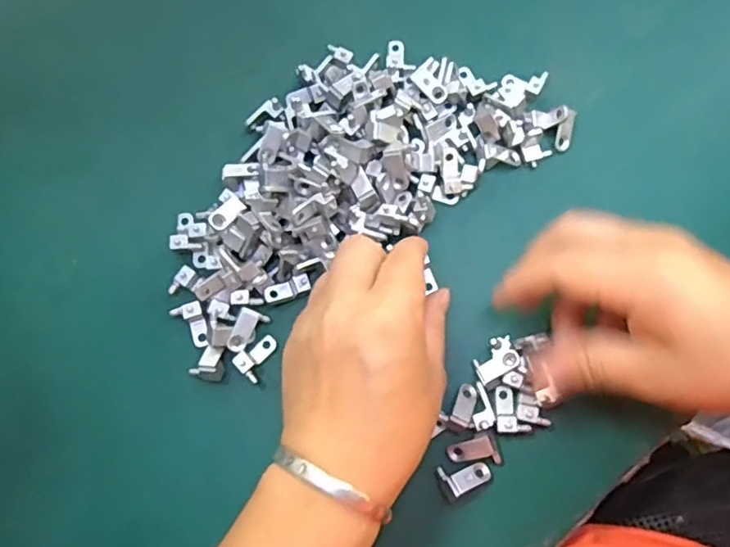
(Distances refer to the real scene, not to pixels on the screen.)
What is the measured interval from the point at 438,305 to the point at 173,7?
0.243 m

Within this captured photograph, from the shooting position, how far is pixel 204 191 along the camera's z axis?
33.8 cm

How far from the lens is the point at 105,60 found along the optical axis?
13.98 inches

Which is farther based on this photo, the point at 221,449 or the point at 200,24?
the point at 200,24

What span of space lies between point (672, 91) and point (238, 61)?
253 millimetres

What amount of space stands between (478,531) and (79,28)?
14.29 inches

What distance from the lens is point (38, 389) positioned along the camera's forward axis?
1.052ft

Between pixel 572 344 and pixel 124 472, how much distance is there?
238 millimetres

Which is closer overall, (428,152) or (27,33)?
(428,152)

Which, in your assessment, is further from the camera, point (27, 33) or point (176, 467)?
point (27, 33)

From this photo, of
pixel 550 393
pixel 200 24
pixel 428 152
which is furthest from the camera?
pixel 200 24

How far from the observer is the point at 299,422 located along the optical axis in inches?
9.90

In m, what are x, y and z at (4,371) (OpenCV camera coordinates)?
(-0.193, 0.052, 0.322)

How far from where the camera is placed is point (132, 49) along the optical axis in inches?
14.06

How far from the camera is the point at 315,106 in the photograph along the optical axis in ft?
1.109

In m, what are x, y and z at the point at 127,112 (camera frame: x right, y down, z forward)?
(-0.138, -0.093, 0.348)

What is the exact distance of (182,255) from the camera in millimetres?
327

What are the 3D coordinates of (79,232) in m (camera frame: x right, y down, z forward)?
(-0.161, -0.023, 0.338)

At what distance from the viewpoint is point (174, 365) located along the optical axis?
319 millimetres

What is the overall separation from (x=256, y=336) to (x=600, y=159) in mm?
213

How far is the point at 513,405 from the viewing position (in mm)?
300

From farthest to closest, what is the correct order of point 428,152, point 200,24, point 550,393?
1. point 200,24
2. point 428,152
3. point 550,393

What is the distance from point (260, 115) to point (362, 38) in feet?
0.252
